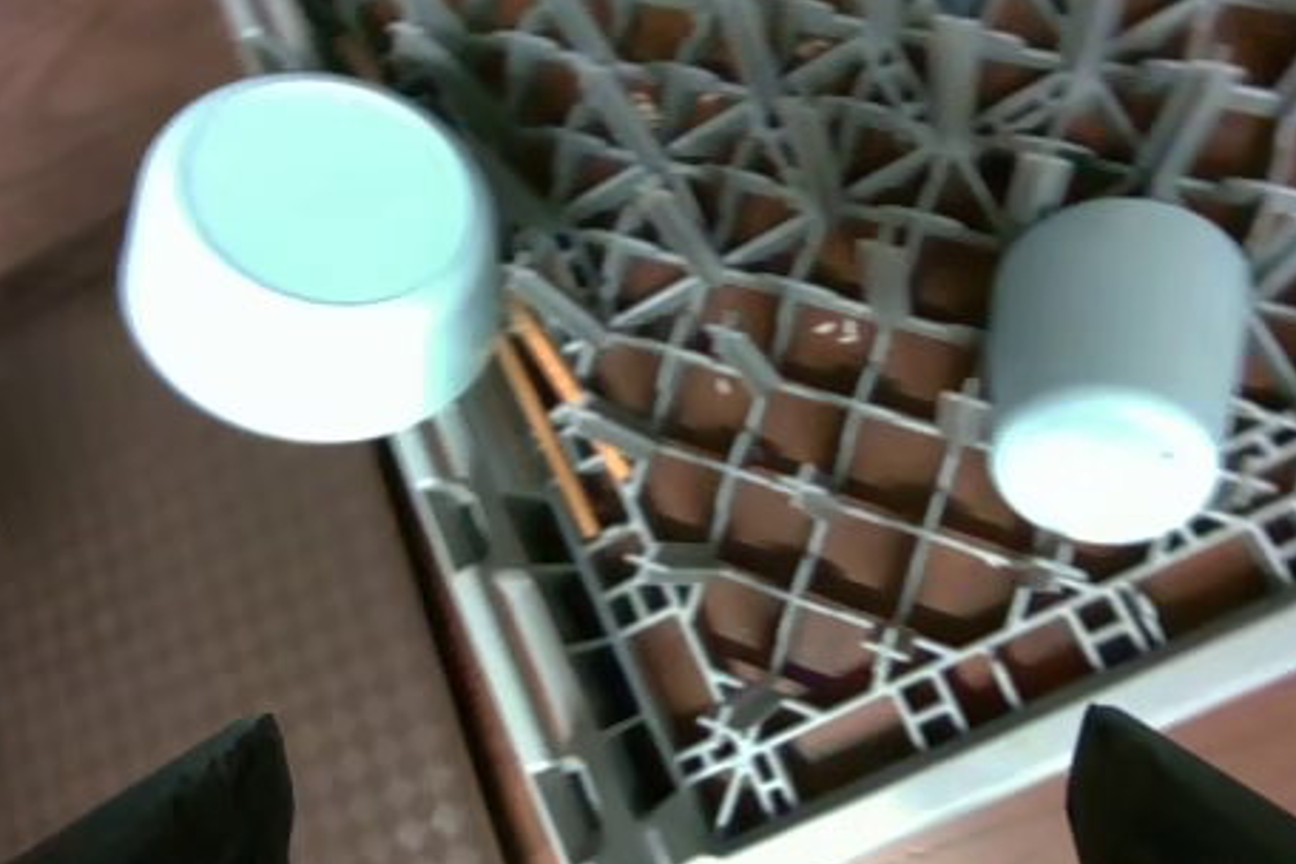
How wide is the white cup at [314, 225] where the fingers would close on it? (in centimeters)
roughly 10.4 cm
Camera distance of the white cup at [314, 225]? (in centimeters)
Depth: 26.2 cm.
